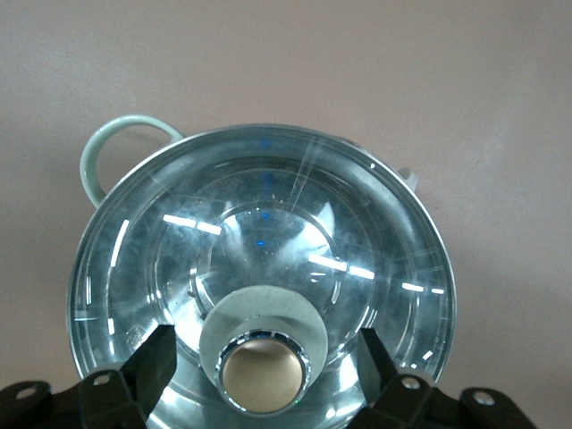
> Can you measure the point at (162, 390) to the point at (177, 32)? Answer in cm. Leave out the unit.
30.4
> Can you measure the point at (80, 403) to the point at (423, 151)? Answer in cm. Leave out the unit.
33.1
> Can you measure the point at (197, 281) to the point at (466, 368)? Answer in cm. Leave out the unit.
30.1
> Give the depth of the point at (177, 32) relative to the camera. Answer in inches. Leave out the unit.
12.5
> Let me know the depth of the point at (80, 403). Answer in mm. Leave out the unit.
97
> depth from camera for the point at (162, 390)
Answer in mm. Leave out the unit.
139
